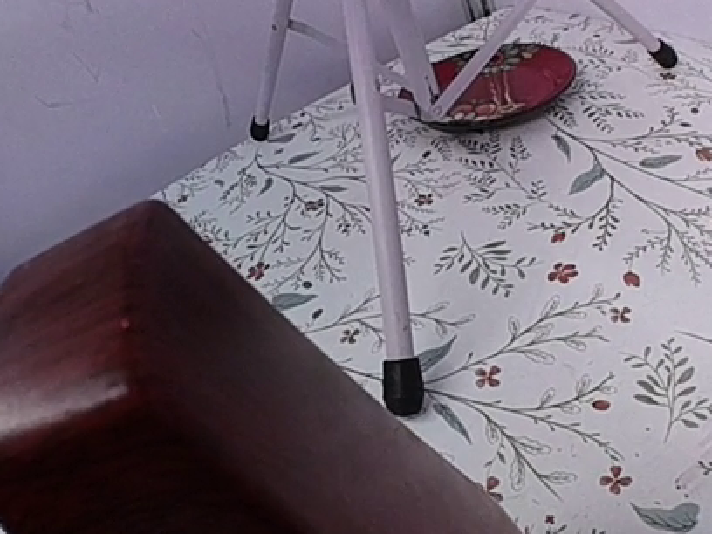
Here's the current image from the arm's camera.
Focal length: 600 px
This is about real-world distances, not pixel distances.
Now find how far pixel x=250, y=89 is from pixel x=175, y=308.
My estimate is 64 cm.
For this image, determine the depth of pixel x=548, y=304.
It's roughly 30 cm from the lens.
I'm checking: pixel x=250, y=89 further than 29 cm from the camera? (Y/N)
Y
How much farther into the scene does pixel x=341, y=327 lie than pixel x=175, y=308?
Depth difference is 28 cm.
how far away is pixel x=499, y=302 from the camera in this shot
Roughly 32 cm from the viewpoint.
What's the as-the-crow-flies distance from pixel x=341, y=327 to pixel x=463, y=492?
It comes to 21 cm.
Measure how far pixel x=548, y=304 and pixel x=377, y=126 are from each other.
I'd say 13 cm.
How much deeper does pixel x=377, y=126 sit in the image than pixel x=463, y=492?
That's about 14 cm.
